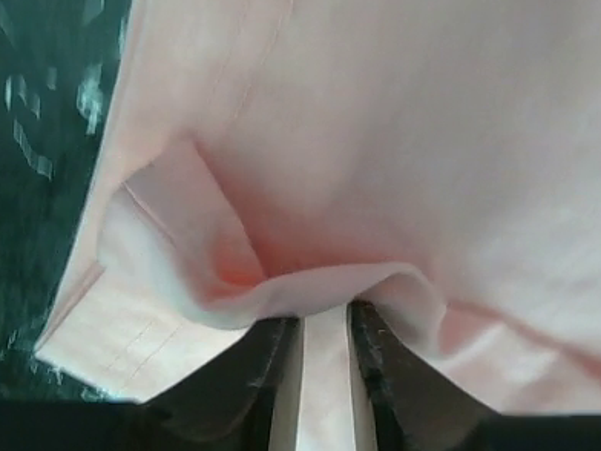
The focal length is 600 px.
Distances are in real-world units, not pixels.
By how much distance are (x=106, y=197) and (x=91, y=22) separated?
1.70 inches

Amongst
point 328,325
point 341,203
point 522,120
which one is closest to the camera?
point 522,120

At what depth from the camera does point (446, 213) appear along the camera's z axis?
13.1 centimetres

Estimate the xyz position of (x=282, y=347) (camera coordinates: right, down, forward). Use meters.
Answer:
(-0.003, 0.023, 0.111)

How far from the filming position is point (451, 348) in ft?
0.492

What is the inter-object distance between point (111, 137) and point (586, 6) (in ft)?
0.334

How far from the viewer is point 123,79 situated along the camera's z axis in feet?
0.426

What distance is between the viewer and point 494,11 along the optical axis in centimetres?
10.6

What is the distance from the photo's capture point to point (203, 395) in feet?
0.280

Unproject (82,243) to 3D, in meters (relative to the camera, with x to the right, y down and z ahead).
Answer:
(-0.058, 0.005, 0.161)

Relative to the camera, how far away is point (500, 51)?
0.358 feet

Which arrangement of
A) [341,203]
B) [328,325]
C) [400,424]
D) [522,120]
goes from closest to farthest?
[400,424]
[522,120]
[341,203]
[328,325]

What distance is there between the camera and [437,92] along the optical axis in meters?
0.116

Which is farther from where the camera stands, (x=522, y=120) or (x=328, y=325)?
(x=328, y=325)

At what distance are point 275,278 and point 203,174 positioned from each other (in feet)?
0.096

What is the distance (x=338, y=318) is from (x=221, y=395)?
0.239ft

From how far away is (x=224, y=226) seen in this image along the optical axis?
140 mm

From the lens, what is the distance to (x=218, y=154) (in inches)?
5.32

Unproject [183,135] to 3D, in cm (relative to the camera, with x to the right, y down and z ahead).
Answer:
(-2.6, -2.0, 13.4)

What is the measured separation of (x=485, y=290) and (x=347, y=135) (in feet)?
0.167

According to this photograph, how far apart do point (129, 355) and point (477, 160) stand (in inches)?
4.79

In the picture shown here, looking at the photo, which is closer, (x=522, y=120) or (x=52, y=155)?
(x=522, y=120)

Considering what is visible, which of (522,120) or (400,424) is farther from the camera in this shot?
(522,120)
